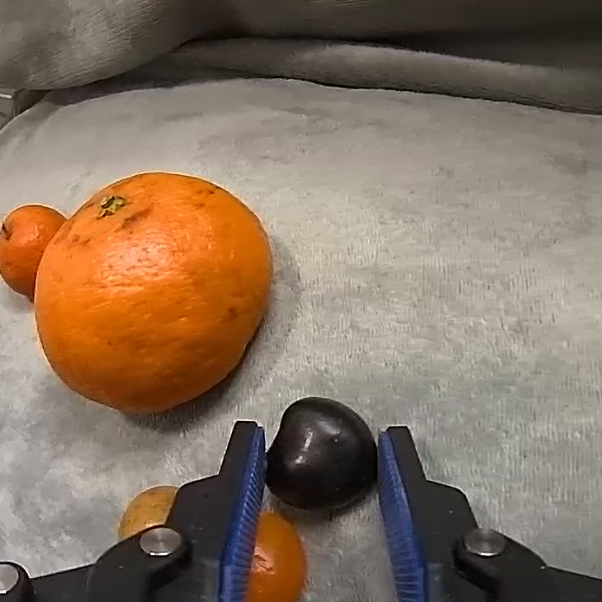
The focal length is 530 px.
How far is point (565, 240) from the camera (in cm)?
13.9
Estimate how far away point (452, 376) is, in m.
0.132
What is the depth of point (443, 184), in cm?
16.6
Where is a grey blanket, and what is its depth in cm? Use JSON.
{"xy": [484, 245], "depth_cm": 14.8}
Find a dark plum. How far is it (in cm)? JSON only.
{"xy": [321, 466], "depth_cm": 11.7}
